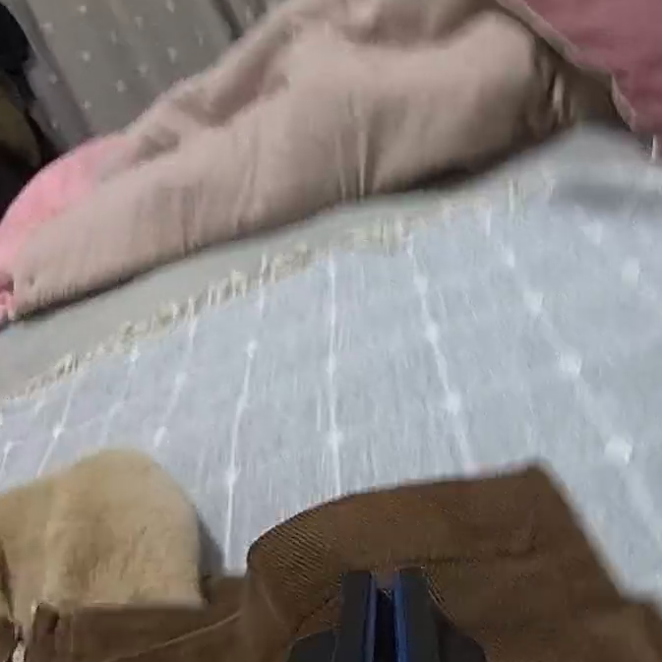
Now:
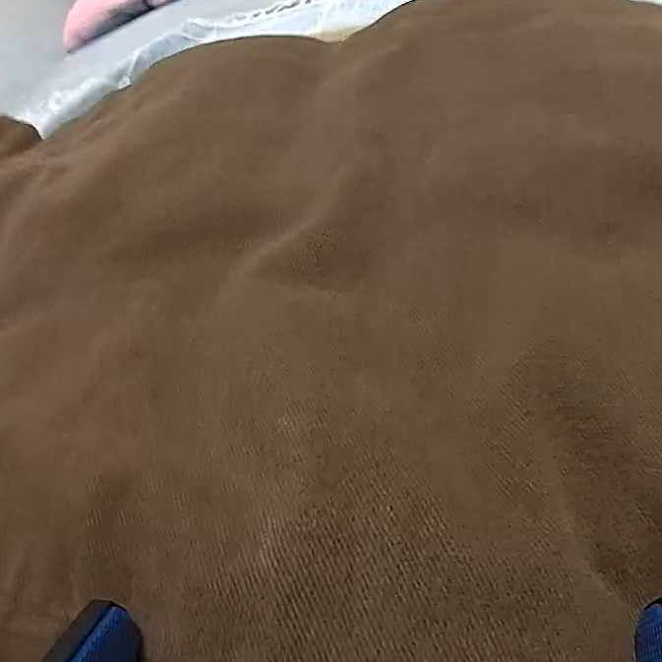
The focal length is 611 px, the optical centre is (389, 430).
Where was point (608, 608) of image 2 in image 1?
out of view
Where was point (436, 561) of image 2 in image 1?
out of view
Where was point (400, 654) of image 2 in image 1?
out of view
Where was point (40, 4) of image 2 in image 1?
out of view
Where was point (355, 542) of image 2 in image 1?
out of view
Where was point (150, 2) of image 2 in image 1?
out of view
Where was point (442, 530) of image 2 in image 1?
out of view
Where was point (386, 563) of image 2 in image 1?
out of view
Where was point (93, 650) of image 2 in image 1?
on the gripper
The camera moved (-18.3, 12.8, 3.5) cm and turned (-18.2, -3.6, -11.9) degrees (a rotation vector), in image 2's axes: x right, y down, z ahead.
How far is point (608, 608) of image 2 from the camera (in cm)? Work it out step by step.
Match in image 1: out of view, so can't triangulate
Depth by eye ~ 11.6 cm
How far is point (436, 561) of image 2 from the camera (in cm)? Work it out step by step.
Match in image 1: out of view, so can't triangulate
Depth by eye ~ 12.4 cm
